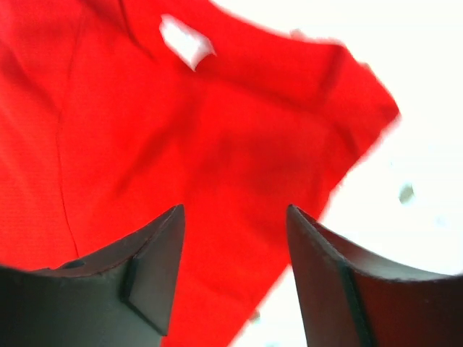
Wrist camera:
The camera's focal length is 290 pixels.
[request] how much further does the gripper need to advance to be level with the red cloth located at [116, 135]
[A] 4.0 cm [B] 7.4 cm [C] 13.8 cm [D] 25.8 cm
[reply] B
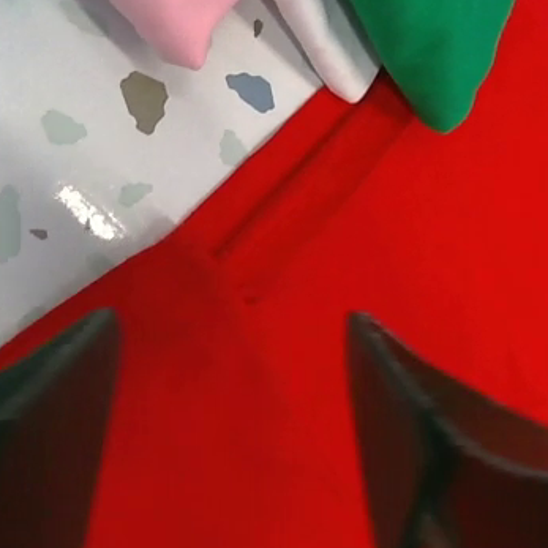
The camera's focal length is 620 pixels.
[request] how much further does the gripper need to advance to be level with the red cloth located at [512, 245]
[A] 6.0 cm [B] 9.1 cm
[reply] B
